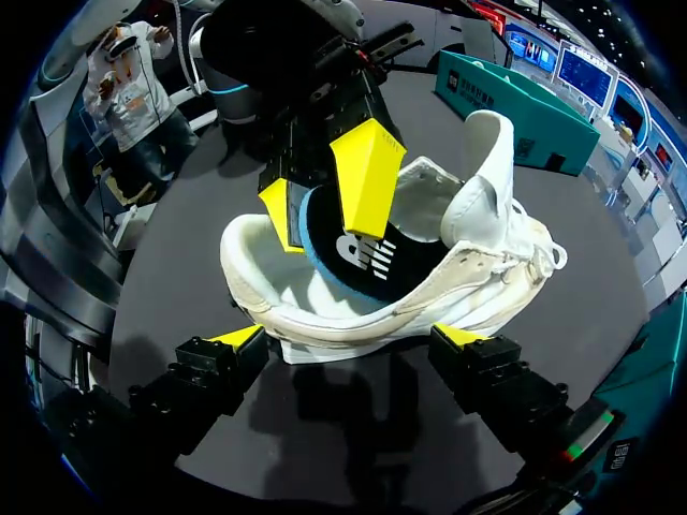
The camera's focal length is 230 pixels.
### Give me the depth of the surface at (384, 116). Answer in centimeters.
7.9 centimeters

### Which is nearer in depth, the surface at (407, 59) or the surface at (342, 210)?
the surface at (342, 210)

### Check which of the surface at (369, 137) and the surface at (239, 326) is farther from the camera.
the surface at (239, 326)

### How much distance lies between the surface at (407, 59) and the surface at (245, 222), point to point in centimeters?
260.0 centimeters

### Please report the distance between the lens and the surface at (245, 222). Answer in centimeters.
10.0 centimeters

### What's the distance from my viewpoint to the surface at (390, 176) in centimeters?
8.2 centimeters

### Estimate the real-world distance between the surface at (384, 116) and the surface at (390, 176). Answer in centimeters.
2.5 centimeters

